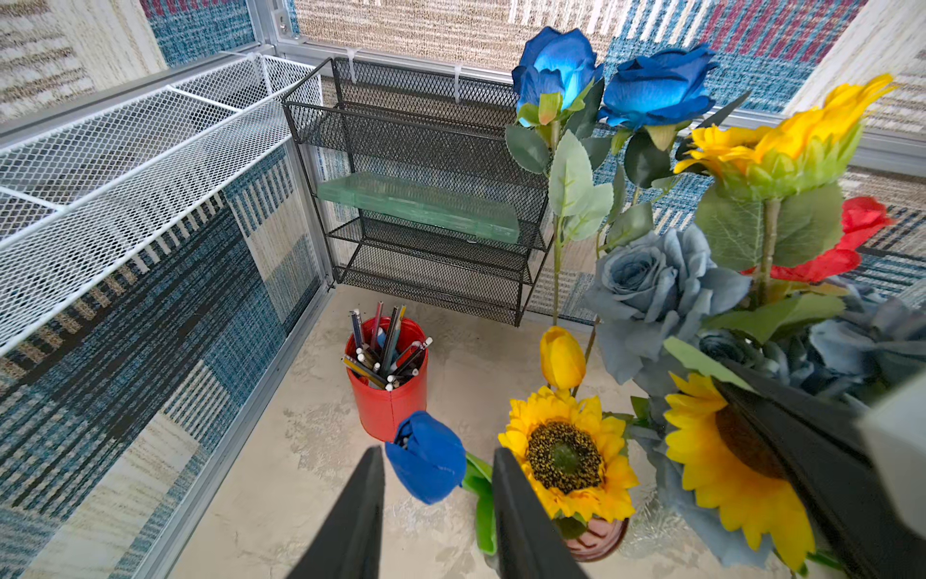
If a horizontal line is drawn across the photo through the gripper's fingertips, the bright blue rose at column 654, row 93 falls above it.
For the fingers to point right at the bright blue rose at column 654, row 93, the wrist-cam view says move up.
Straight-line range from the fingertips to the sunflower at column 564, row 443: 17.6 centimetres.
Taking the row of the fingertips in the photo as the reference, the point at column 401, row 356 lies above it.
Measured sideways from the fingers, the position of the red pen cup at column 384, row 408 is 8.0 centimetres to the left.
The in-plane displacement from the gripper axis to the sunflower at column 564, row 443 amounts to 8.5 centimetres to the right and 11.8 centimetres down.
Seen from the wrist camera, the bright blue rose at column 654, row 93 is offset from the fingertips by 13.3 centimetres to the right.
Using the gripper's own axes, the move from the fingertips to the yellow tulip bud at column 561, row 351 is 8.4 centimetres to the right, 6.4 centimetres down and 13.1 centimetres forward.
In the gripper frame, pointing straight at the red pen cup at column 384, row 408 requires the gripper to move down.
